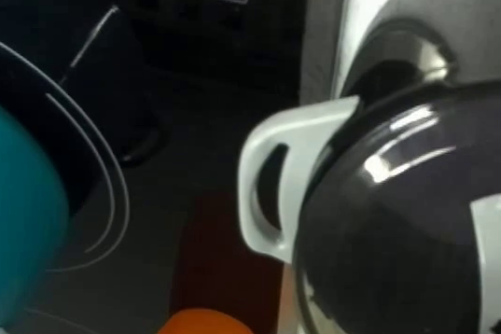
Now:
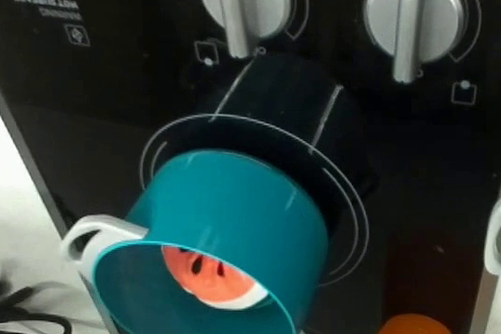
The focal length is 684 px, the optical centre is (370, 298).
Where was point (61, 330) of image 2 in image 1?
out of view
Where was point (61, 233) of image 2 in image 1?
out of view
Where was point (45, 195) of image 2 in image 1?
out of view
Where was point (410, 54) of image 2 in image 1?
out of view
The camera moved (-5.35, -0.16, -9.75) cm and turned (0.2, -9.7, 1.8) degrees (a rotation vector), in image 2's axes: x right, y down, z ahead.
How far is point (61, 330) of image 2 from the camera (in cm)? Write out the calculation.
Match in image 1: out of view, so can't triangulate
Depth ≈ 60.4 cm
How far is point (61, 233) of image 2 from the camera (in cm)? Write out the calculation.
Match in image 1: out of view, so can't triangulate
Depth ≈ 48.4 cm
